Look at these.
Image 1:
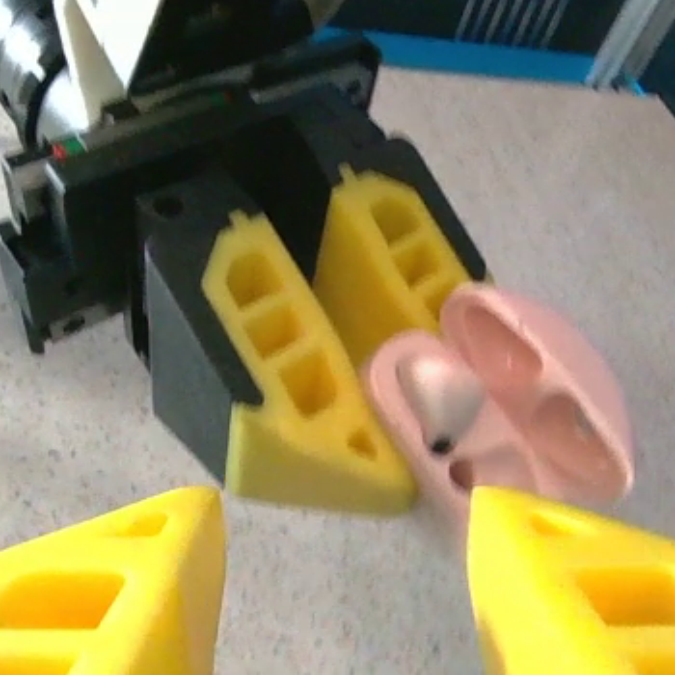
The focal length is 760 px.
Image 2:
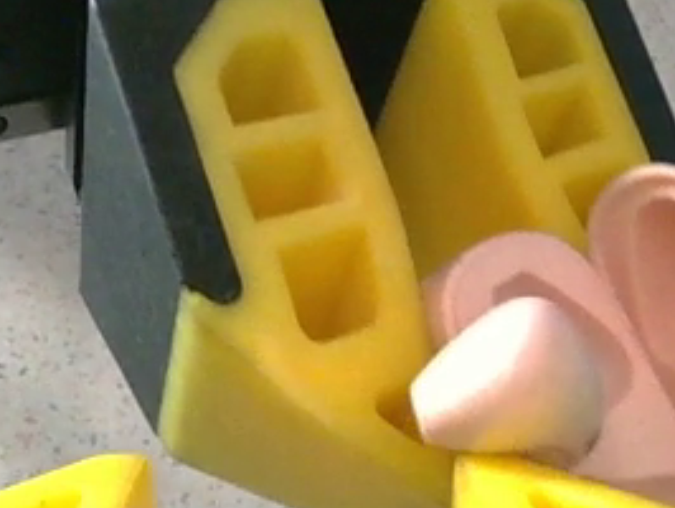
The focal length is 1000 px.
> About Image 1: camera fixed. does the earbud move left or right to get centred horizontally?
left
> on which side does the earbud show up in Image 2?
right
